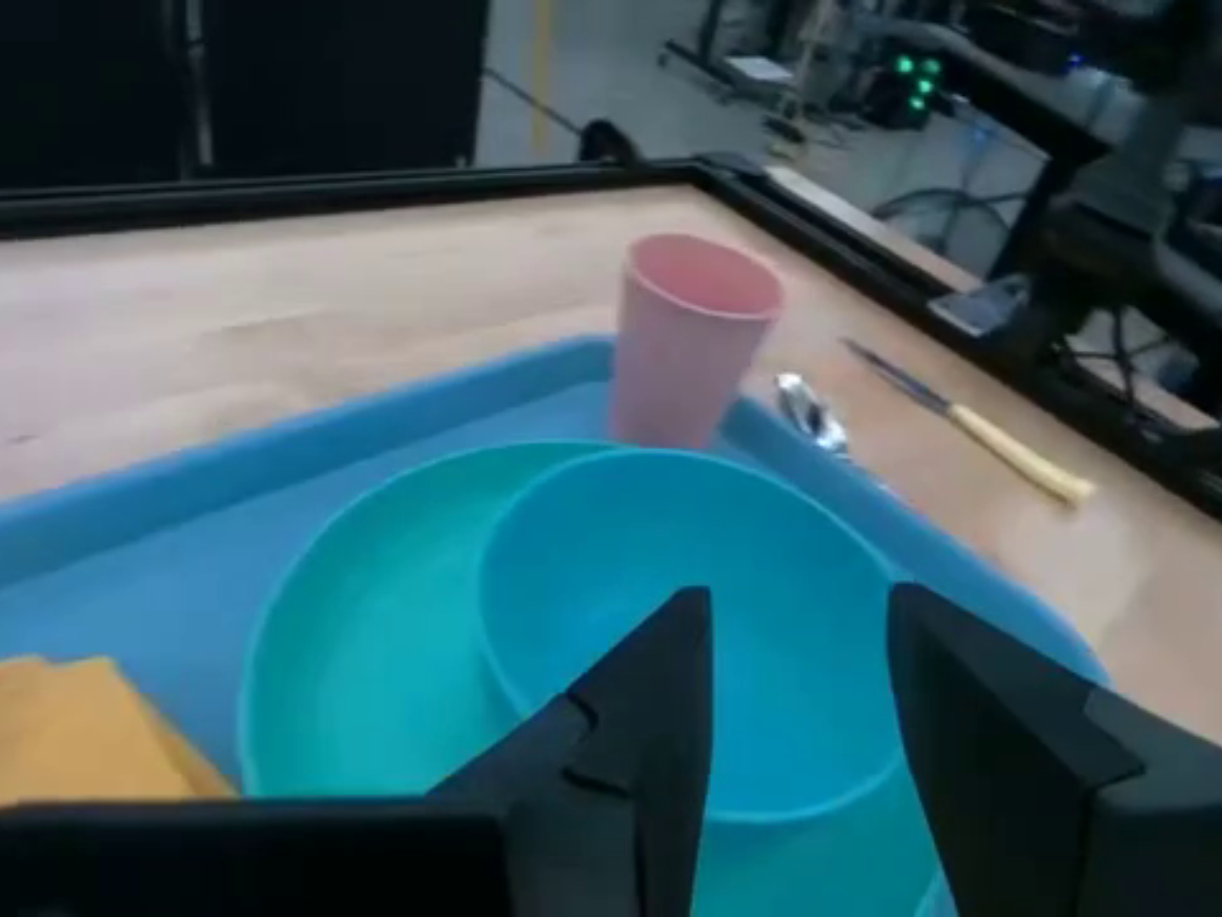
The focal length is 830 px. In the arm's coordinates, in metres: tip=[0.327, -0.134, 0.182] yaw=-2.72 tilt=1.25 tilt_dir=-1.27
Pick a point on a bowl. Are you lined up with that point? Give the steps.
Bowl: pixel (640, 523)
Spot straight below the gripper: below the image
Gap right in the image ~ 0.004 m
Gap up in the image ~ 0.154 m
Image right, in the arm's axes = (cos(yaw), sin(yaw)) = (cos(-2.72), sin(-2.72)) = (-0.912, -0.409)
Image up, in the arm's axes = (-sin(yaw), cos(yaw)) = (0.409, -0.912)
Move = gap right * image right + gap up * image up = 0.004 * (-0.912, -0.409) + 0.154 * (0.409, -0.912) = (0.059, -0.142) m
Goal = tip + move = (0.327, -0.134) + (0.059, -0.142) = (0.386, -0.276) m
Distance to move = sqrt(0.059**2 + (-0.142)**2) = 0.154 m
Lined up (within 0.02 m)? 0.154 >= 0.02, so no
